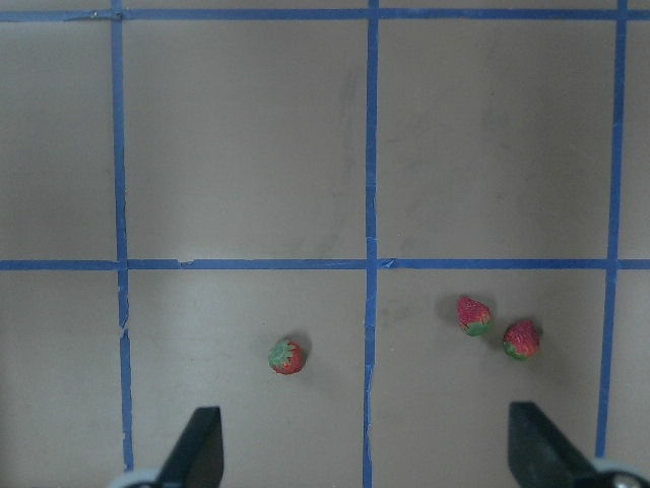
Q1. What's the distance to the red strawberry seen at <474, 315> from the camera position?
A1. 0.435 m

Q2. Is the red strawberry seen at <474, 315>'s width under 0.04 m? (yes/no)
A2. Yes

